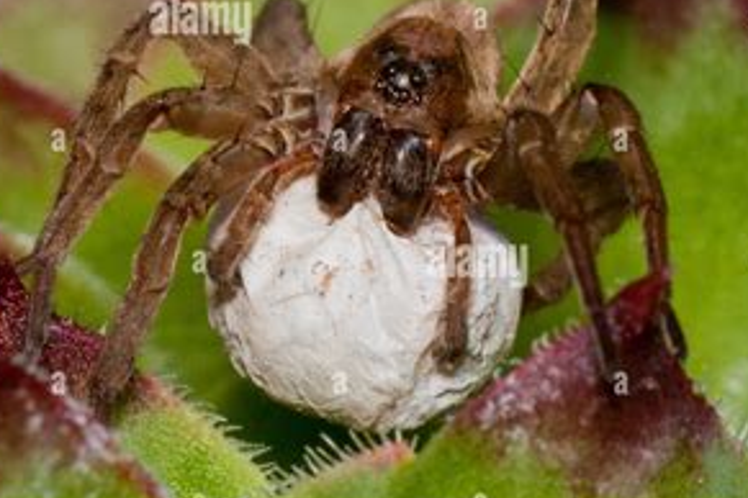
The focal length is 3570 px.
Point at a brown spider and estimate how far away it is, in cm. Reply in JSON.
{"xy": [371, 147], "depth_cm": 7.7}
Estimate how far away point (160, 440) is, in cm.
6.8
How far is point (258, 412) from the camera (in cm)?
7.7
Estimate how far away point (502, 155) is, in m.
0.077
